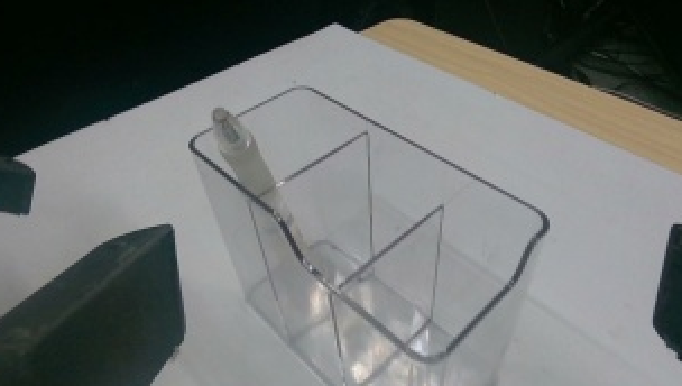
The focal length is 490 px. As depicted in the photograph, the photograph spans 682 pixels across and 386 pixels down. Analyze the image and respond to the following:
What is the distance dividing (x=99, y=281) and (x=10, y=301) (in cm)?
25.1

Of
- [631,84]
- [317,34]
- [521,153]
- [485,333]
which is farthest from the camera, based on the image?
[631,84]

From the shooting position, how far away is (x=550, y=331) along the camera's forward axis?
22.8 centimetres

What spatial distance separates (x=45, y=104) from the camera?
32.32 inches

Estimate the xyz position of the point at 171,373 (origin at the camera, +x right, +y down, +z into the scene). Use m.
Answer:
(-0.079, 0.085, 0.229)

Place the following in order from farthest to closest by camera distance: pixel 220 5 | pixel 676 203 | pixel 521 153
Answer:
pixel 220 5
pixel 521 153
pixel 676 203

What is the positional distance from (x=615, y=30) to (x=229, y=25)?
143.3cm

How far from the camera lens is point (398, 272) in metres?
0.209

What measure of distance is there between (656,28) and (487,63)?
1.330 metres

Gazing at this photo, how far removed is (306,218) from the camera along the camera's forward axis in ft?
0.682

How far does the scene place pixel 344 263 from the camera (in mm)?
237

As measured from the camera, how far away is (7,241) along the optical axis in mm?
304

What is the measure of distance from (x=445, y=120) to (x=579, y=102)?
13.5 cm

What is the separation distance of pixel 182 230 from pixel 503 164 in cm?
21.0

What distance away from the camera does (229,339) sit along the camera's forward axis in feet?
0.788

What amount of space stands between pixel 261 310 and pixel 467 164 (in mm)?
170

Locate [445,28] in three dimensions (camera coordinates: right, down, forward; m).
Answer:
(0.323, -0.506, 1.499)

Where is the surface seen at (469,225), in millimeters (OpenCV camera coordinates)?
(48, 12, 179)

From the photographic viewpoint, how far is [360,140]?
7.76 inches

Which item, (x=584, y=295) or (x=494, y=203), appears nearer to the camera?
(x=494, y=203)

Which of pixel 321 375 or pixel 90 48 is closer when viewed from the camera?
pixel 321 375

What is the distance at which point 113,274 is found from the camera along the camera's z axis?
0.071m

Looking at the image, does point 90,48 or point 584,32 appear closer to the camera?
point 90,48
